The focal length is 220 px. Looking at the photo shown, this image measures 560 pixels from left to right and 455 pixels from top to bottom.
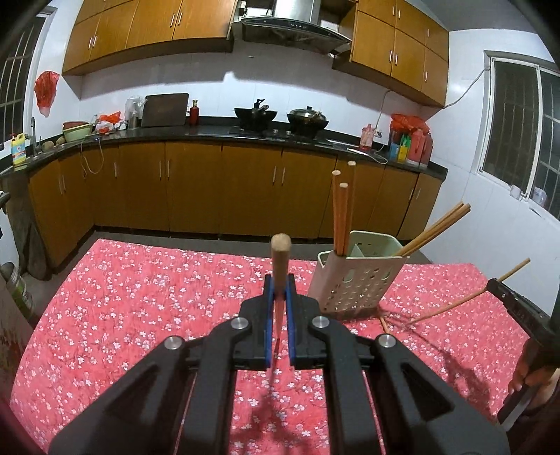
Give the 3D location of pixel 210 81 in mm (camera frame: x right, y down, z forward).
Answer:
(-574, -1234, 1433)

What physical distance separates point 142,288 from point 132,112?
5.882ft

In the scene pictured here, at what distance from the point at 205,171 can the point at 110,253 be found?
1013 mm

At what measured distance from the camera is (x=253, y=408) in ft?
0.63

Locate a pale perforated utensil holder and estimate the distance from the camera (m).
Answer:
[357,277], 0.282 m

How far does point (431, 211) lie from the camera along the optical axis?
1.72 meters

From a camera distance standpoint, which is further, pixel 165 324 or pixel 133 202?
pixel 133 202

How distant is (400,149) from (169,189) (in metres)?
2.01

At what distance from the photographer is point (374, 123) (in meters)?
1.79

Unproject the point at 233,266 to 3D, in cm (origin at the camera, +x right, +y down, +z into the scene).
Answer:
(-9.1, 7.6, 41.8)

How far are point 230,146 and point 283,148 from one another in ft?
1.10

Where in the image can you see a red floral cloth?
(140, 298)

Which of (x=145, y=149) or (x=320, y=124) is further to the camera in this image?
(x=320, y=124)

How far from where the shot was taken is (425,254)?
5.855ft

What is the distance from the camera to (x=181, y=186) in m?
1.30

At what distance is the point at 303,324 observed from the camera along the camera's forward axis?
7.8 cm

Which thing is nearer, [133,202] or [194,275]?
[194,275]

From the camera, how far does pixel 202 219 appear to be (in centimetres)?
145.3

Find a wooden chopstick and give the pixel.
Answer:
(280,261)

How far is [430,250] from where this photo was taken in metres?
1.73
